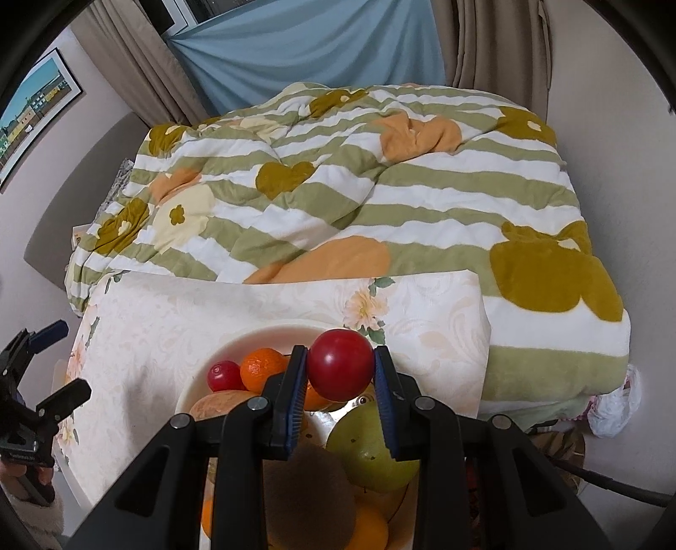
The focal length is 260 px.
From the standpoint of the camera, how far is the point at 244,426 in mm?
63

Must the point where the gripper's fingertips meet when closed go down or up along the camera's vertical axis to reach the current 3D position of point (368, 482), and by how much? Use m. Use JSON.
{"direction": "down", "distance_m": 0.060}

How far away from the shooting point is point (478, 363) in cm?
15.1

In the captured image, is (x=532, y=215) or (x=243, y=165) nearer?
(x=532, y=215)

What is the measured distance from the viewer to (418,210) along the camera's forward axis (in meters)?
0.47

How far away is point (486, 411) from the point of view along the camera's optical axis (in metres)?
0.29

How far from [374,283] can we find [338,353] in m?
0.12

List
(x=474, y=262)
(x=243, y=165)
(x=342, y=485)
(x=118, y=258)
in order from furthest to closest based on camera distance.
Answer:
1. (x=118, y=258)
2. (x=243, y=165)
3. (x=474, y=262)
4. (x=342, y=485)

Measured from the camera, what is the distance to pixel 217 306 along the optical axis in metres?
0.25

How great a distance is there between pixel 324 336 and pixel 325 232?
0.39m

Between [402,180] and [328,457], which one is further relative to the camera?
[402,180]

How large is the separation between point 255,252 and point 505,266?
41.1 cm

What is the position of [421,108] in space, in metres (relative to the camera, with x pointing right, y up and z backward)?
(0.259, 0.561, -0.637)

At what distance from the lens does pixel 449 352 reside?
16.1 centimetres

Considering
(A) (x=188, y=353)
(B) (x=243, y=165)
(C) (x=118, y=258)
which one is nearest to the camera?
(A) (x=188, y=353)

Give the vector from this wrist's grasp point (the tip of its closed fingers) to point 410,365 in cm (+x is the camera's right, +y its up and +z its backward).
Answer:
(4.9, -1.6, -4.2)

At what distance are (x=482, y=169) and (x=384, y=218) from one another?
265 millimetres

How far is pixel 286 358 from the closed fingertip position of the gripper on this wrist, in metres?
0.06

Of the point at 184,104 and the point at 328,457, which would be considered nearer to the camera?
the point at 328,457

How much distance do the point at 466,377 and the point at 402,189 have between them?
463mm

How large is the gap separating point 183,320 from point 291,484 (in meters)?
0.23

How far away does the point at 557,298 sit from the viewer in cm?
23.6

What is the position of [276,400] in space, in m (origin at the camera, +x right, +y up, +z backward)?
(-0.020, -0.036, -0.078)

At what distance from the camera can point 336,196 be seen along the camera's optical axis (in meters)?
0.48

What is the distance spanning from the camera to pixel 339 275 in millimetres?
388

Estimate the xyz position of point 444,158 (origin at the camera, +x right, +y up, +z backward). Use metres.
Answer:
(0.250, 0.308, -0.522)

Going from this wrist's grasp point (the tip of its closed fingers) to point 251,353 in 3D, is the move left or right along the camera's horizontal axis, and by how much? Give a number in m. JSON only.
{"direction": "left", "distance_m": 0.062}
